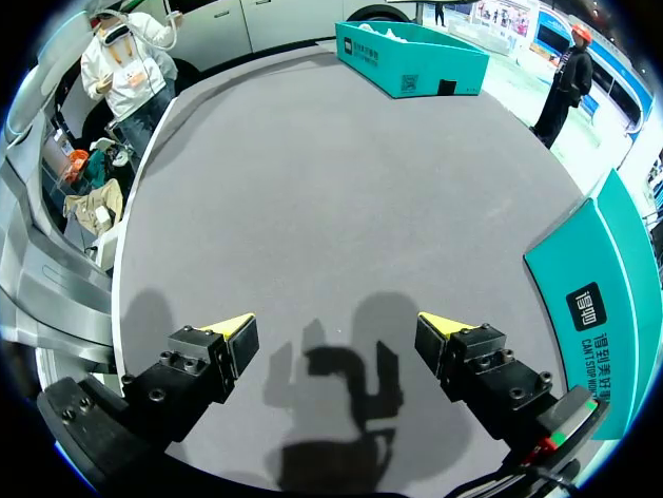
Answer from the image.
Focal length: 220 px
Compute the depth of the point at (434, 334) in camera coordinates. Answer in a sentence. The distance between the lens and the point at (434, 334) is 3.5 inches.
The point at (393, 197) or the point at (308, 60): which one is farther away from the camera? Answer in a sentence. Depth comparison of the point at (393, 197) and the point at (308, 60): the farther is the point at (308, 60).
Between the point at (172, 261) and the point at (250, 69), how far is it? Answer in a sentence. From the point at (250, 69) to the point at (172, 261) it is 29.5 inches.
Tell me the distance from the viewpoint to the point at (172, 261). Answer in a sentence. The picture puts the point at (172, 261) at a depth of 10.5 inches.
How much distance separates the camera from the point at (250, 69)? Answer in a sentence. Along the camera's viewing axis, the point at (250, 69) is 23.0 inches out.
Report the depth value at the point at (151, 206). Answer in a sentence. The point at (151, 206) sits 12.7 inches from the camera.
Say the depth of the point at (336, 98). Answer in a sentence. Relative to the camera, the point at (336, 98) sits at a depth of 15.9 inches.
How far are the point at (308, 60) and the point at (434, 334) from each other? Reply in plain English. Straight-line distance, the point at (308, 60) to the point at (434, 334): 32.5 inches.
